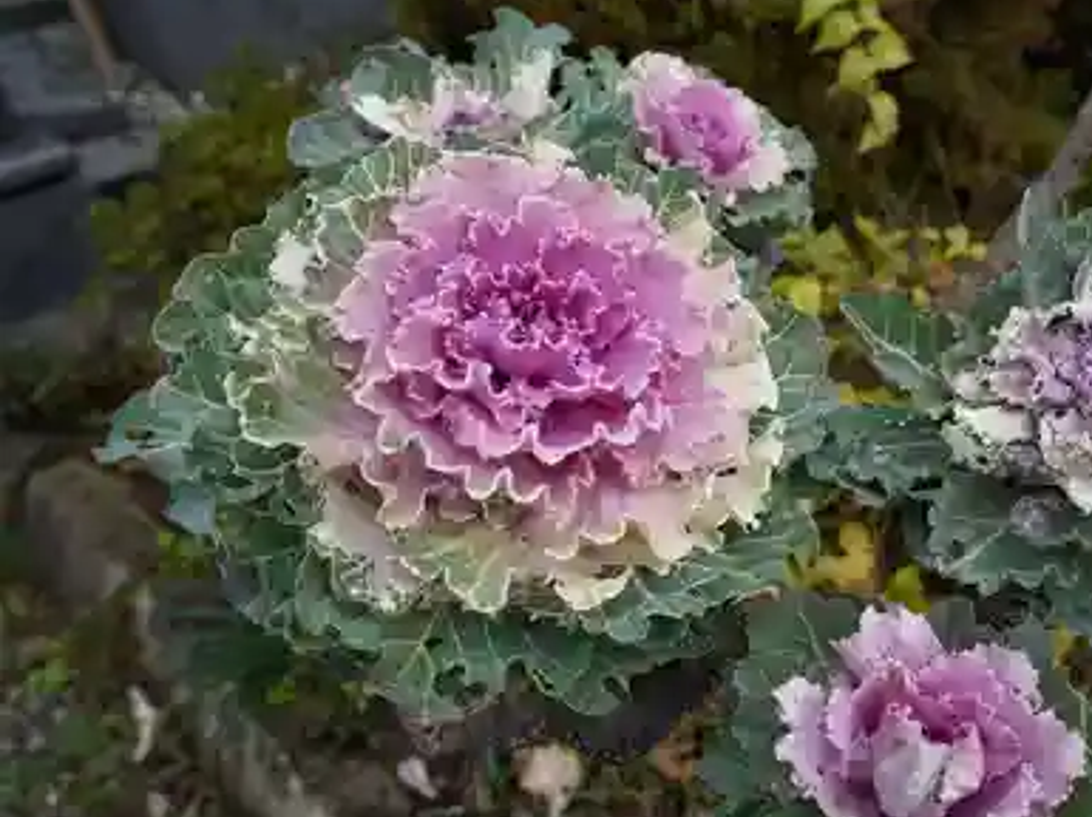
depth of the pink flowering cabbage @ (537, 387)
A: 506mm
B: 979mm
B
The point at (395, 165) is how far from the camera?
A: 531mm
B: 1067mm
C: 264mm
B
Give the depth of the point at (327, 526) relative to the camera.
A: 996mm
B: 1864mm
C: 3487mm
D: 6526mm
A
how far away is the point at (469, 319) from the camera in this shot
A: 1379mm
B: 978mm
B
Need depth of the point at (1070, 534) from the camera.
A: 372mm
B: 1042mm
C: 622mm
B
